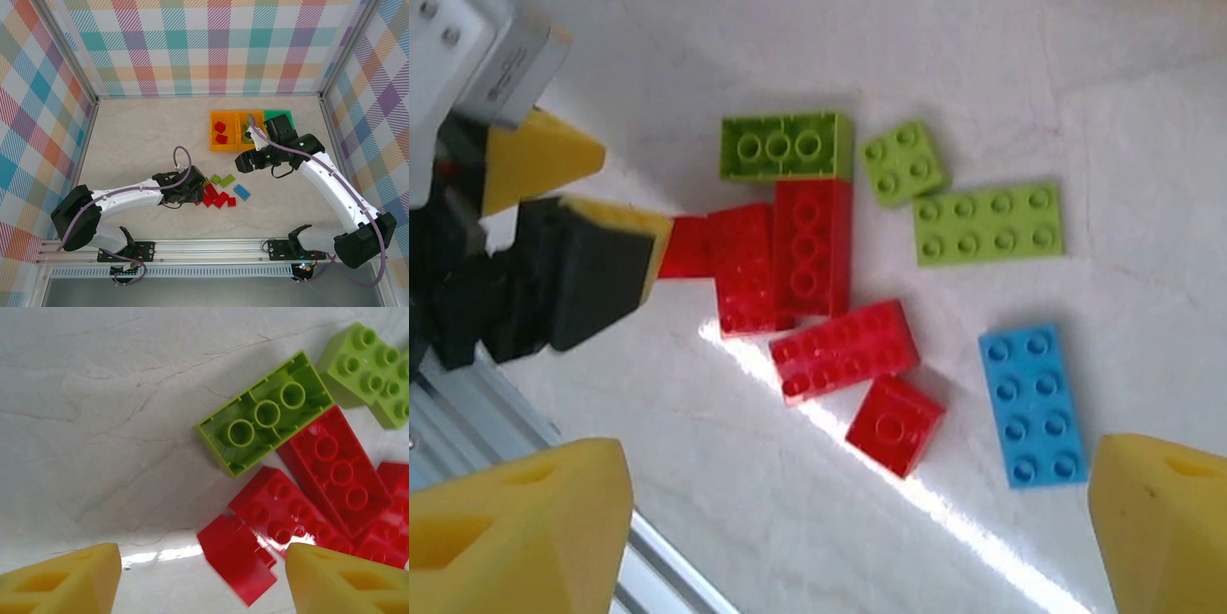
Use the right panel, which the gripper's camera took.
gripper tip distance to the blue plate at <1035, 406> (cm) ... 19.6
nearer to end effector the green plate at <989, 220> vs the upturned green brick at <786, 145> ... green plate
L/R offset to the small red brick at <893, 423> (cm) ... 1.8 right
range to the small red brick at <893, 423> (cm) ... 29.0
